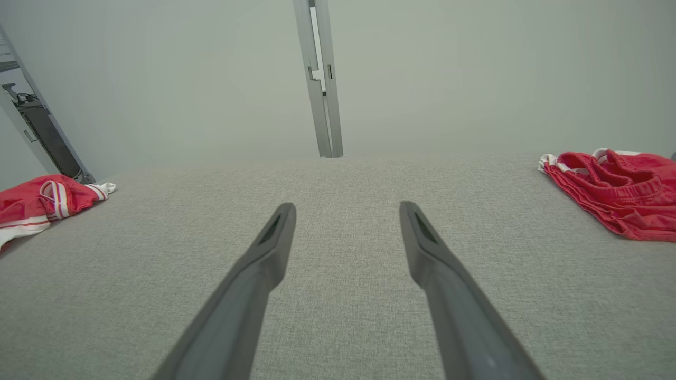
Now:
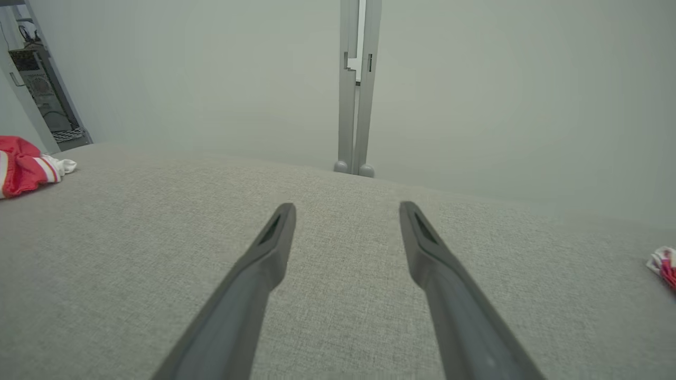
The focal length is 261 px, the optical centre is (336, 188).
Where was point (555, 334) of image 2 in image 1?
[463, 211]
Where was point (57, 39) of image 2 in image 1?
[55, 97]
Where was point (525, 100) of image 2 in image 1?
[455, 79]
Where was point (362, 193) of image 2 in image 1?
[338, 165]
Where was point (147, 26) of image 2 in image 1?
[138, 72]
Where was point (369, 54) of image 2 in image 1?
[328, 64]
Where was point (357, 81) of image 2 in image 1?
[323, 91]
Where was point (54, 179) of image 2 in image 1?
[103, 197]
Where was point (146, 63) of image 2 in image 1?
[141, 103]
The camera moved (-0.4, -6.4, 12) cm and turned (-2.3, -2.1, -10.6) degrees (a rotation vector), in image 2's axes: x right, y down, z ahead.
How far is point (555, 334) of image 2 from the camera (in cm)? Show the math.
In image 1: (463, 211)
Lens distortion: too large to triangulate
Depth ≈ 18.1 cm
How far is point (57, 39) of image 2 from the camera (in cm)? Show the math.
In image 1: (55, 97)
Lens distortion: too large to triangulate
Depth ≈ 74.0 cm
